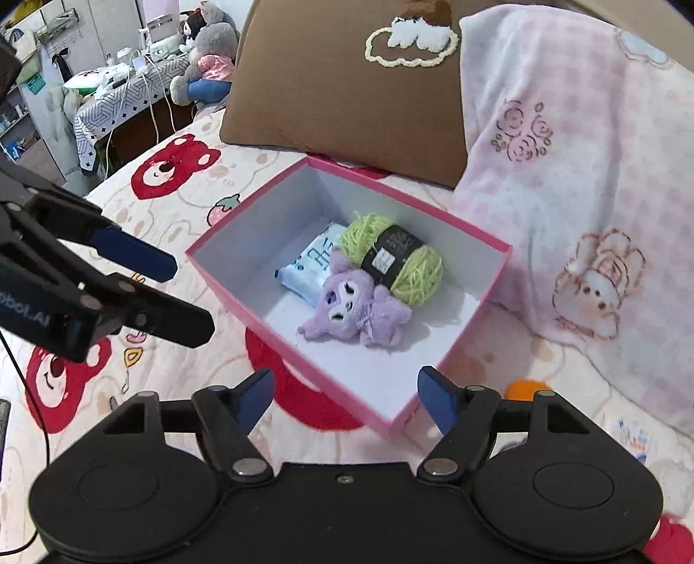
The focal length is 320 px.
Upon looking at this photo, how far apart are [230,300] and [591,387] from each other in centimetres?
41.2

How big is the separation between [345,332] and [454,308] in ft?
0.44

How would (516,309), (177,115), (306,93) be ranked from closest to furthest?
(516,309), (306,93), (177,115)

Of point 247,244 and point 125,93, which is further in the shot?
point 125,93

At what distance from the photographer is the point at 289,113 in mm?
519

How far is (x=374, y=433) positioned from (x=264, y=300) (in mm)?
218

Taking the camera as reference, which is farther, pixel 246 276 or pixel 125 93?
pixel 125 93

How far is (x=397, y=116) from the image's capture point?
0.41 metres

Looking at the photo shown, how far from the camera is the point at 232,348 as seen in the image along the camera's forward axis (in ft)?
1.25

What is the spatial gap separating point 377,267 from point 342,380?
12.8 cm

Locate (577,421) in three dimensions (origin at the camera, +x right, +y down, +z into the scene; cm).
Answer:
(6.2, 3.2, 6.5)

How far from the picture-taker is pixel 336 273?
356 millimetres

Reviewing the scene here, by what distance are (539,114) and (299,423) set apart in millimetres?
413

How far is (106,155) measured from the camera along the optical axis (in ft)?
2.98

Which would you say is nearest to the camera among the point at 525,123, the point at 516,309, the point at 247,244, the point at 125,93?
the point at 525,123

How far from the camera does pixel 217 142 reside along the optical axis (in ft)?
2.18

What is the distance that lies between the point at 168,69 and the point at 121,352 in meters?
1.17

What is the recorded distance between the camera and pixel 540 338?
0.33m

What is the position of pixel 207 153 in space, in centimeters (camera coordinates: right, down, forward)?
(-31.6, -34.0, 64.3)

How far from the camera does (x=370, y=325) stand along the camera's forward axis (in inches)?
13.46

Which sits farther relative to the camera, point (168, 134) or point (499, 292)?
point (168, 134)

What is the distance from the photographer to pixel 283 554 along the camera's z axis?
3.6 centimetres

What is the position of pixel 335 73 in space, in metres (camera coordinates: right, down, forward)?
(-0.014, -0.371, 0.433)
